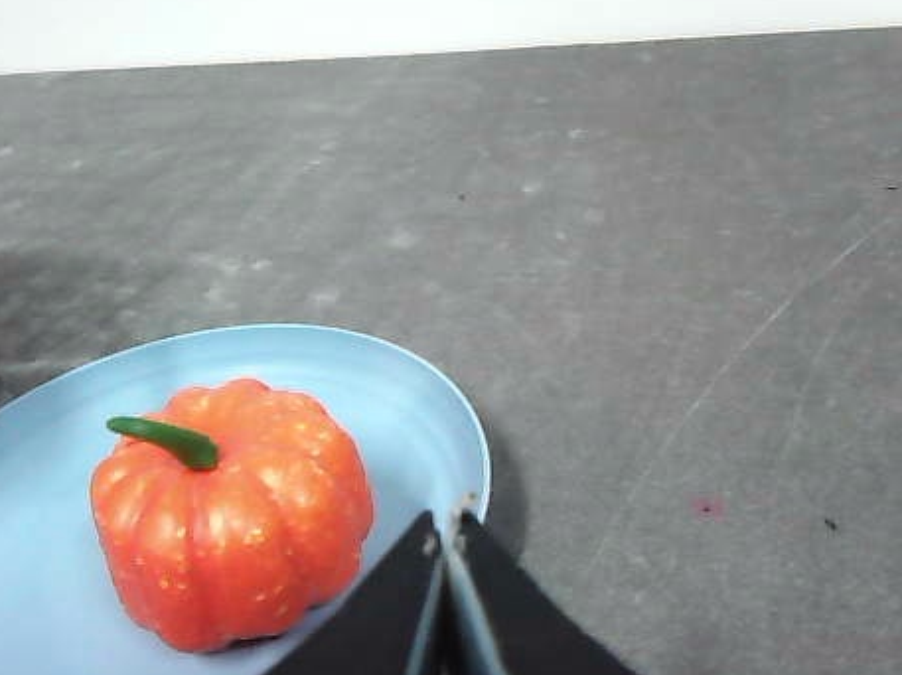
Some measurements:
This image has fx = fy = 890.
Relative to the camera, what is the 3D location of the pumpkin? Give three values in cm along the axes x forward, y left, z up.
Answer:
(23.4, 5.6, -4.0)
